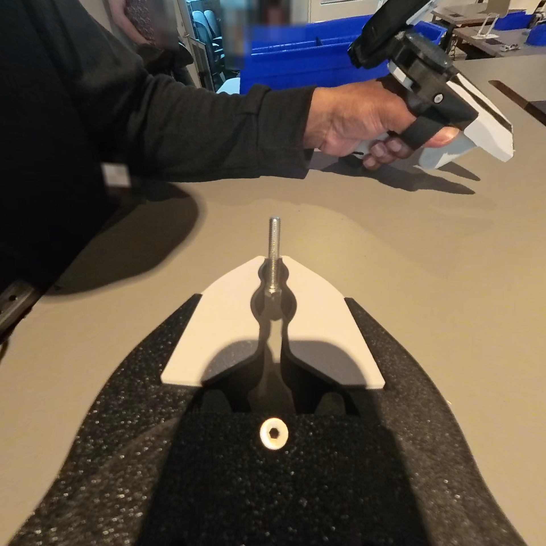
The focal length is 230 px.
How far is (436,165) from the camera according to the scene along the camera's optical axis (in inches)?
9.68

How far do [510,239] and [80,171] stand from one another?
0.44 m

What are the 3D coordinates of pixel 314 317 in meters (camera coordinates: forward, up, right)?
(0.083, -0.016, 0.015)

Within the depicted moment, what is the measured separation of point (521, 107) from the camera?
0.38 metres

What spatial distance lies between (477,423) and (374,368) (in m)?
0.13

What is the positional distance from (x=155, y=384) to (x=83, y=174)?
0.30 m

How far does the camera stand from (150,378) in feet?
0.21

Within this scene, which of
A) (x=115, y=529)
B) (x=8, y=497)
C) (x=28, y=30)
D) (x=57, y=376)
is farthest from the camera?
(x=28, y=30)

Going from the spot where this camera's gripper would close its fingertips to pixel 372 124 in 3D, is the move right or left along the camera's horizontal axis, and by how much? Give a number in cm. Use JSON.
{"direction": "right", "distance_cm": 10.5}

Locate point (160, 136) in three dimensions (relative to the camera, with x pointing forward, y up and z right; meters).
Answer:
(0.289, 0.172, -0.142)

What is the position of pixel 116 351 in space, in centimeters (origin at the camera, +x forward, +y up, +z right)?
(18.4, -6.3, -12.5)

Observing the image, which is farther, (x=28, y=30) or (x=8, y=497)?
(x=28, y=30)

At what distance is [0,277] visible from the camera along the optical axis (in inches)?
8.03

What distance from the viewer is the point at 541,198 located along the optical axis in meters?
0.24

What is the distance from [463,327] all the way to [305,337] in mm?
163

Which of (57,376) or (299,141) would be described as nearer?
(57,376)

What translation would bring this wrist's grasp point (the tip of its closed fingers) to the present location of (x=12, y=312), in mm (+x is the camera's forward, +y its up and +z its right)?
(66, -47, -237)

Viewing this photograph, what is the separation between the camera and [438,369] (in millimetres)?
155

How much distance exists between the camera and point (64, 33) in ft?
0.72

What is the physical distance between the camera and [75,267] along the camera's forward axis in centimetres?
24.5

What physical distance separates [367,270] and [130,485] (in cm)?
20.7

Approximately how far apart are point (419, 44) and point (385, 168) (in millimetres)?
121

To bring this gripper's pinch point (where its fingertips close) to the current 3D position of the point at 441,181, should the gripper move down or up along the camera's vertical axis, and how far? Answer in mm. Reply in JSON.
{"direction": "up", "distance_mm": 101}

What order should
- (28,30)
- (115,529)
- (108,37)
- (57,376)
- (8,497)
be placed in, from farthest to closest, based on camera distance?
(108,37)
(28,30)
(57,376)
(8,497)
(115,529)

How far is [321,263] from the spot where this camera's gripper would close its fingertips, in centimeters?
8.9

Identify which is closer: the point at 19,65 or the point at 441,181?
the point at 19,65

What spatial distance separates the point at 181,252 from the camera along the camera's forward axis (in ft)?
0.80
